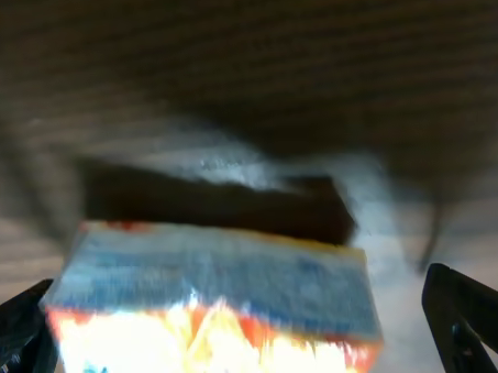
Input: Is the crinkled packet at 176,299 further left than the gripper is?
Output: yes
